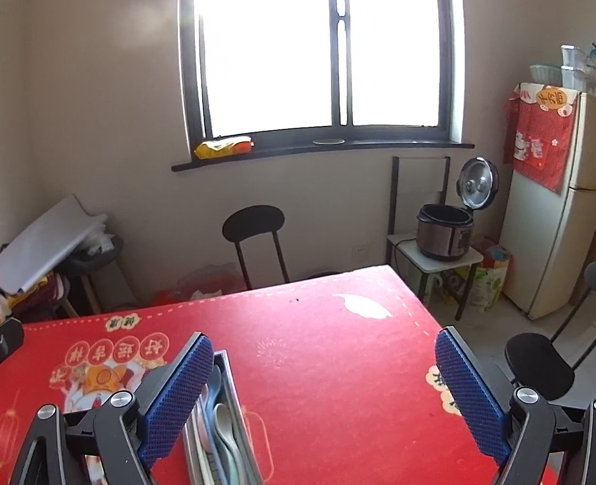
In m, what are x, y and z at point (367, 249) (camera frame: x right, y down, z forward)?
(0.380, 0.038, 1.632)

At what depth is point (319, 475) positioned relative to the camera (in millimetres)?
323

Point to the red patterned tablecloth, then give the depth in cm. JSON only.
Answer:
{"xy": [340, 371], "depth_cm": 49.3}

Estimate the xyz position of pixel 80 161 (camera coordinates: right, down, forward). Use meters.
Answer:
(-1.007, -0.382, 1.087)

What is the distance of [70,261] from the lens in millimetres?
947

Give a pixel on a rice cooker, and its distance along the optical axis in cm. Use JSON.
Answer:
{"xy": [446, 230], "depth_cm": 122.7}

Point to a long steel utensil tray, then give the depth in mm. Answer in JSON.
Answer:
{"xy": [256, 483], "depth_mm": 296}

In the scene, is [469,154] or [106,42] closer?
[106,42]

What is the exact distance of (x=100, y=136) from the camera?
3.530 feet

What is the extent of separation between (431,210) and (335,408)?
1192mm

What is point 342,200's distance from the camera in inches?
57.48

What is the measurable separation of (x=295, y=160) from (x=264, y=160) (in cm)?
13.8

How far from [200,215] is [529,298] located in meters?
1.888

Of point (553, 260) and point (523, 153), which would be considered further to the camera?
point (523, 153)

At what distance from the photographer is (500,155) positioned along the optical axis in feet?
4.971

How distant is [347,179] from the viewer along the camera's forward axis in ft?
4.644

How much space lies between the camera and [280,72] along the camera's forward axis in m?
1.259

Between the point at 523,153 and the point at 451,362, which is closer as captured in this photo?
the point at 451,362

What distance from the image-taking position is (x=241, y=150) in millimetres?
1241

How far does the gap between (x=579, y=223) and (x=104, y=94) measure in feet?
8.026
